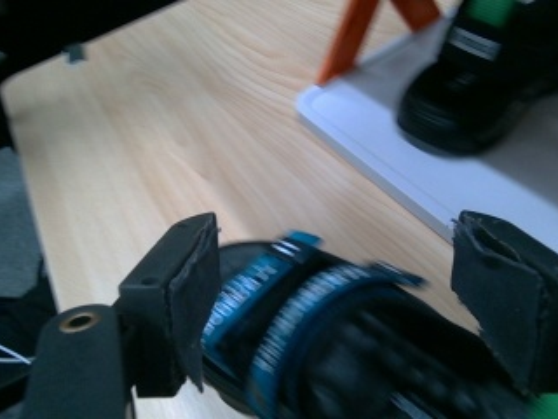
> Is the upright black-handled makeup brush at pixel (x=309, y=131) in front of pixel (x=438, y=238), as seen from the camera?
I can't see the upright black-handled makeup brush here.
> depth check: pixel (x=124, y=89) beyond the shoe at pixel (x=501, y=60)?
yep
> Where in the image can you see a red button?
I can't answer that: there isn't a red button in the photo.
> how far is it pixel (x=2, y=280) to pixel (x=422, y=48)
A rough figure will do.
approx. 121 centimeters
> How much greater is the camera distance to pixel (x=91, y=95) than to pixel (x=347, y=28)? A rough figure will do.
approx. 11 centimeters
